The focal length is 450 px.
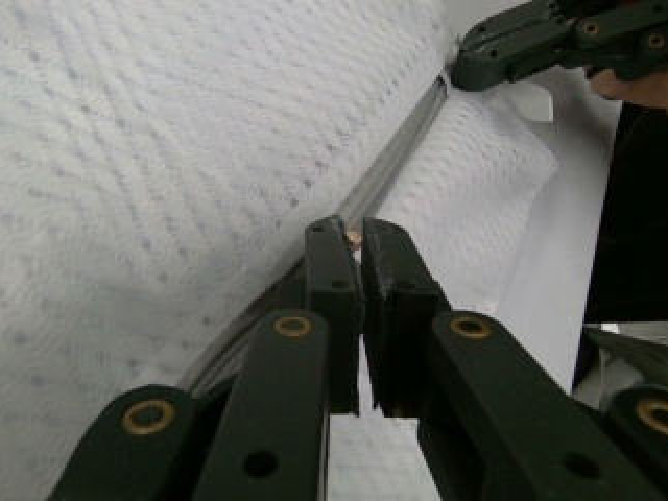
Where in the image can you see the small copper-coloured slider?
[351,241]

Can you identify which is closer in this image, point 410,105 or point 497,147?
point 410,105

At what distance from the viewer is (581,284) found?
235mm

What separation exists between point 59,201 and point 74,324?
2.6cm

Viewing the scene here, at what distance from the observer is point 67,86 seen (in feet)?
0.32

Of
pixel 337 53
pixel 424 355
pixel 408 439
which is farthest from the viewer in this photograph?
pixel 337 53

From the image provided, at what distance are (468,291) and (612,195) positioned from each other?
29.8cm

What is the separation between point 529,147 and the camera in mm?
215

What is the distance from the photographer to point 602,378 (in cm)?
33.6

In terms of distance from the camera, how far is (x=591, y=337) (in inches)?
15.72

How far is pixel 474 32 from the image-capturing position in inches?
7.18

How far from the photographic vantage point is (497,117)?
205mm

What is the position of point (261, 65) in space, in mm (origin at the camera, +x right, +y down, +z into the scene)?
(-21, -54, 131)

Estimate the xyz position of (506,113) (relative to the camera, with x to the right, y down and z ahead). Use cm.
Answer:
(7.8, -6.2, 21.0)

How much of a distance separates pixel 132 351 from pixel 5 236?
0.03 metres

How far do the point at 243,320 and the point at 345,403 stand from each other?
0.117 feet

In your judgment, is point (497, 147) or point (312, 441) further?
point (497, 147)

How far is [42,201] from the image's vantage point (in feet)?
0.29
